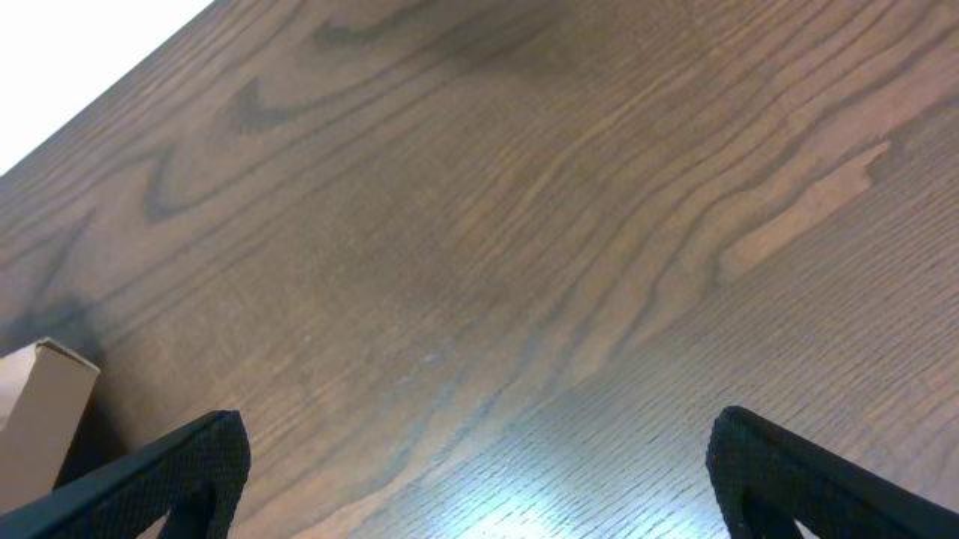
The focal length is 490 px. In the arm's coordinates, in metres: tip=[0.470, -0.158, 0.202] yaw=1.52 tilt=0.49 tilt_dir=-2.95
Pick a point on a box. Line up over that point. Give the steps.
Box: at (48, 376)
Where the gripper would land: (519, 340)
Error right in the image: about -0.293 m
Error up in the image: about -0.025 m
Image right, in the arm's axes = (cos(yaw), sin(yaw)) = (cos(1.52), sin(1.52)) = (0.051, 0.999)
Image up, in the arm's axes = (-sin(yaw), cos(yaw)) = (-0.999, 0.051)
Move = error right * image right + error up * image up = -0.293 * (0.051, 0.999) + (-0.025) * (-0.999, 0.051) = (0.010, -0.294) m
Target = tip + move = (0.470, -0.158) + (0.010, -0.294) = (0.480, -0.452) m
Distance to move = sqrt(0.010^2 + (-0.294)^2) = 0.294 m
Lined up before the move (within 0.02 m)? 0.294 >= 0.02, so no
